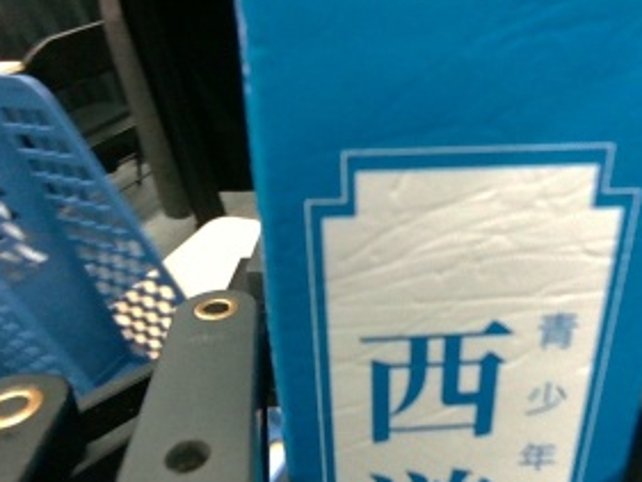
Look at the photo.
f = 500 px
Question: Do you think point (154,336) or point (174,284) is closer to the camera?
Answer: Closer: point (174,284)

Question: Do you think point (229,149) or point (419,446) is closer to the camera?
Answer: Closer: point (419,446)

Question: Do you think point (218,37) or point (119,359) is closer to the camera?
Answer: Closer: point (119,359)

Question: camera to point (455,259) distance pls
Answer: That's 5.0 cm.

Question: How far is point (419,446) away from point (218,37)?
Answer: Roughly 146.3 cm in a straight line.

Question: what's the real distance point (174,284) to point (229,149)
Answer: About 130.6 cm, straight-line.

